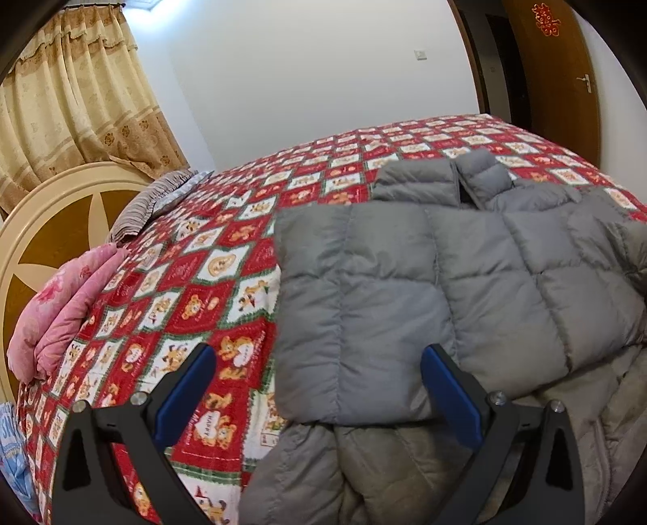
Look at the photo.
How far from the camera would you say the striped pillow at (x=153, y=194) is?
[a] 149.0 cm
[b] 99.5 cm
b
Is it more than 80 cm from the camera to pixel (x=198, y=109)?
[a] No
[b] Yes
b
Camera-to-pixel (x=303, y=135) range?
[a] 181.9 cm
[b] 330.8 cm
a
Estimate the distance from the camera to pixel (x=206, y=241).
[a] 23.6 cm
[b] 90.3 cm
[c] 46.1 cm
c
What depth would a depth sensor at the camera report for pixel (x=428, y=433)?
[a] 17.1 cm
[b] 9.6 cm
b
Need to know the nearer one: pixel (x=261, y=421) or pixel (x=146, y=182).
[a] pixel (x=146, y=182)
[b] pixel (x=261, y=421)
b
Report the depth value at pixel (x=187, y=127).
[a] 313.5 cm
[b] 45.4 cm
[c] 86.5 cm
[d] 164.7 cm
d
Let me check the distance from the striped pillow at (x=153, y=194) to pixel (x=187, y=127).
[a] 77.5 cm
[b] 113.3 cm
[c] 165.6 cm
b
